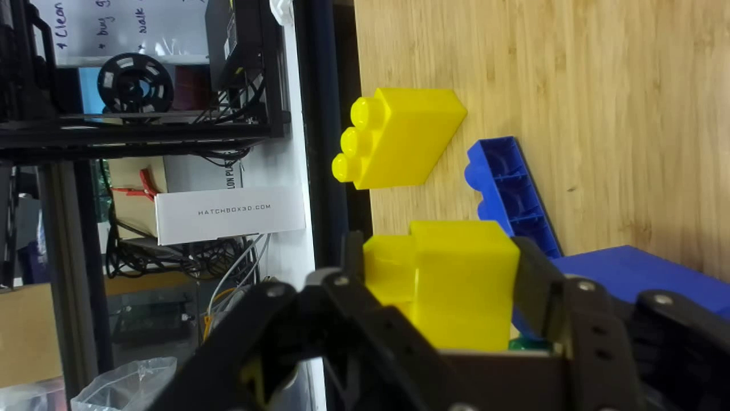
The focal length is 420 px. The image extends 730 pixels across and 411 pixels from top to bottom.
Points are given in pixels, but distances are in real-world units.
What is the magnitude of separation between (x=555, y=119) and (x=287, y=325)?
25.6cm

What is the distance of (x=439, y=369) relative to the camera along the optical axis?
0.079 metres

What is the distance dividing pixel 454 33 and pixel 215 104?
0.885 meters

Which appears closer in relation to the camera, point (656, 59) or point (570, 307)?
point (570, 307)

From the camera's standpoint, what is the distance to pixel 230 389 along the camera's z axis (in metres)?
0.081

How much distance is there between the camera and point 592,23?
0.261 m

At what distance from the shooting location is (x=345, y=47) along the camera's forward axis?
68.7cm

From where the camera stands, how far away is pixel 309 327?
11.5 cm

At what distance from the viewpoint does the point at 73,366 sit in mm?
1022

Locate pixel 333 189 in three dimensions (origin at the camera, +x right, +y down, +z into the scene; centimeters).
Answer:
(-5.2, -2.9, 67.8)

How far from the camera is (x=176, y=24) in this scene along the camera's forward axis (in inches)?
39.38

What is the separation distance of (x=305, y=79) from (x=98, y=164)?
2.283 feet

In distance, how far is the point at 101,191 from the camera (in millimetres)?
1062

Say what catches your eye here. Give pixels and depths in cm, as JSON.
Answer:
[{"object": "white shelf", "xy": [287, 254], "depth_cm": 81.3}, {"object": "table", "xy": [599, 74], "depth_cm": 26.1}, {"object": "yellow block", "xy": [465, 279], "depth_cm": 16.2}]

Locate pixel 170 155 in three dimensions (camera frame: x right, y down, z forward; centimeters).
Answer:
(-48.8, -12.9, 104.6)

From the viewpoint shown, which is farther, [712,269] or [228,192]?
[228,192]

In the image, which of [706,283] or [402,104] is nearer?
[706,283]

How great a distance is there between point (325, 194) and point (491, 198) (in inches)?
15.63
